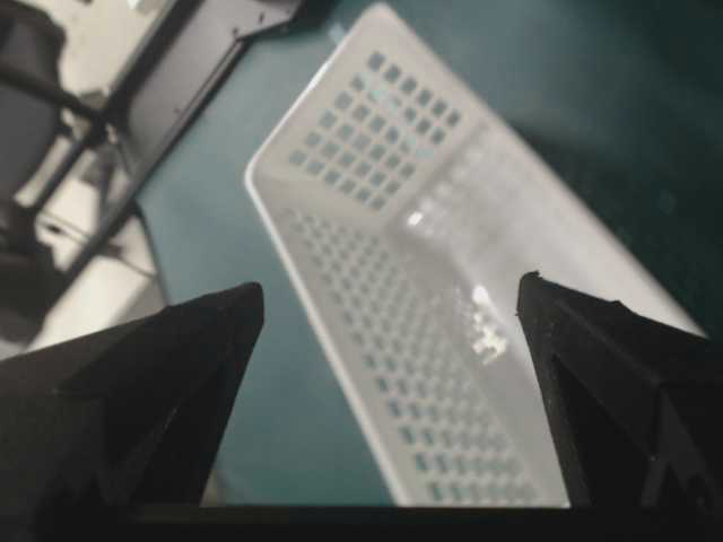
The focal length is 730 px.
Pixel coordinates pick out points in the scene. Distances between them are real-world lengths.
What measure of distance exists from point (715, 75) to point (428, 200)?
186mm

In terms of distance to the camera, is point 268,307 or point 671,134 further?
point 268,307

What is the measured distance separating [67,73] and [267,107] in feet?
3.286

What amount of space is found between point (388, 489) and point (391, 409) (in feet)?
0.369

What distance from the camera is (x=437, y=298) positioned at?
0.469m

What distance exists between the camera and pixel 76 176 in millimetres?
856

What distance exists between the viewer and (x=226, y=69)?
696 mm

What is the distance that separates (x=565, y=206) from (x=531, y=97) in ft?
0.282

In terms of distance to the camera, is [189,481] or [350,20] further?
[350,20]

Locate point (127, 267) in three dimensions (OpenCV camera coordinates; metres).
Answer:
(-0.232, -0.015, 0.742)

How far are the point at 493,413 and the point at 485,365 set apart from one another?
0.030 meters

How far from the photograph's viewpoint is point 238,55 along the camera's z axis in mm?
691

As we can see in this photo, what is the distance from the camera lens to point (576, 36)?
45.8 centimetres

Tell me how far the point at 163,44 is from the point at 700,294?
0.628 meters

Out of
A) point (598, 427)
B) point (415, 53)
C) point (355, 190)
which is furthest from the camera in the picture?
point (355, 190)

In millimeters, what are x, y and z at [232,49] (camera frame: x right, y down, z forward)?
(-118, -220, 693)

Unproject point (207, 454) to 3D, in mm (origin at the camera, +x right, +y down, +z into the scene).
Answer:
(-29, 33, 141)

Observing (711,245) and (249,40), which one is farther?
(249,40)

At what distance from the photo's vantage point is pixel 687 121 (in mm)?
398

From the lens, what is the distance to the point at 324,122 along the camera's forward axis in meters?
0.471

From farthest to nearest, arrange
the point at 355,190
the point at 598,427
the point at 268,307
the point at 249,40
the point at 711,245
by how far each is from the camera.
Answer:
the point at 249,40 → the point at 268,307 → the point at 355,190 → the point at 711,245 → the point at 598,427

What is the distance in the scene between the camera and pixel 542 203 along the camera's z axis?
43.8 centimetres

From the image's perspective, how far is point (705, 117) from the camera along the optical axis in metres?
0.392
